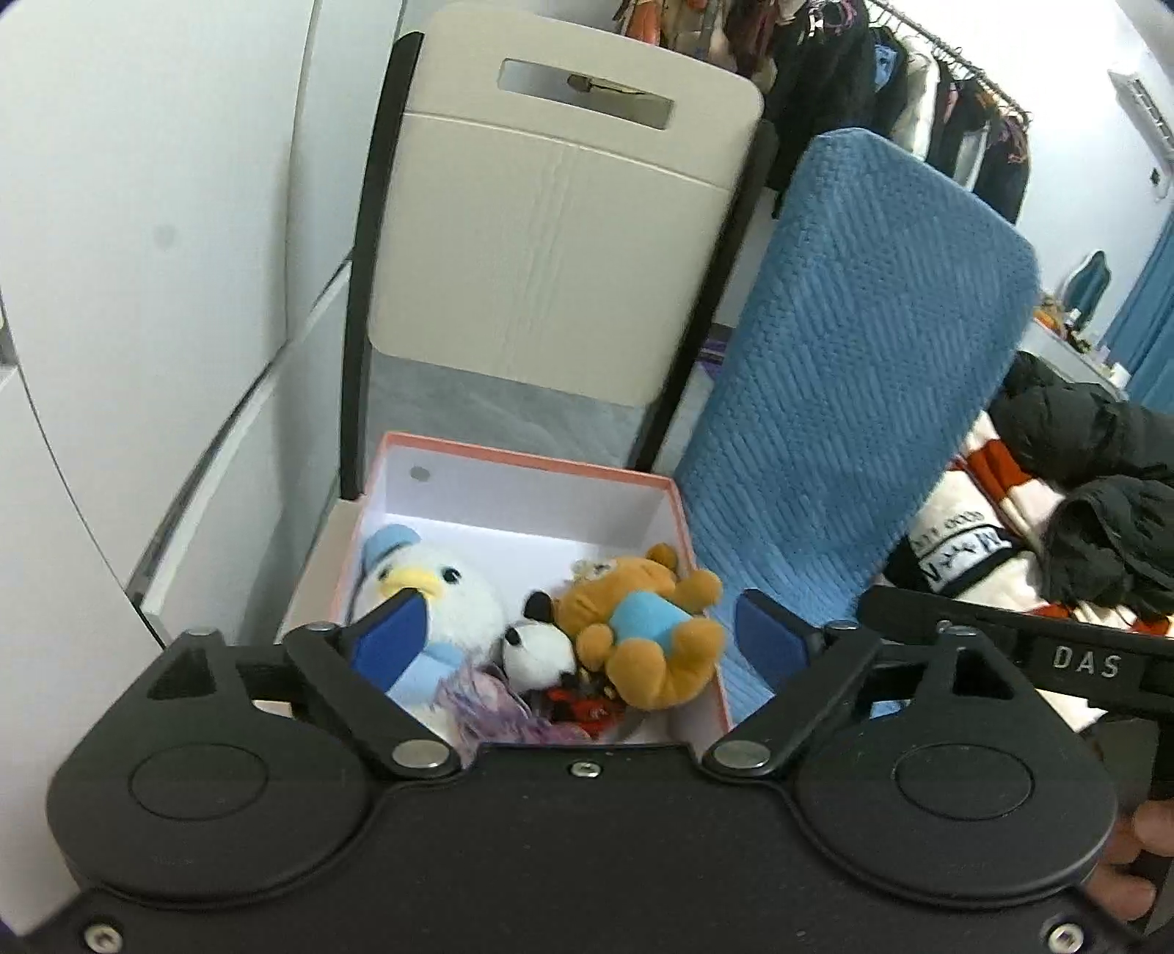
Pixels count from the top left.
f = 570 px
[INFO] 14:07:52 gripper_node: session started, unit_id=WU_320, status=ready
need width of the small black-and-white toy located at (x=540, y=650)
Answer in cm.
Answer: I'd estimate 6.0 cm.
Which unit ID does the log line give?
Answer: WU_320
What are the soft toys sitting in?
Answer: An open white box with a pinkish-orange rim
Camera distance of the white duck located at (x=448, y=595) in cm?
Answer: Looks like 43.7 cm.
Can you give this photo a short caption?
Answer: Gripper facing a box of plush toys
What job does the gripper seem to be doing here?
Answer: It seems to be picking up soft toys from a box or putting them into it.
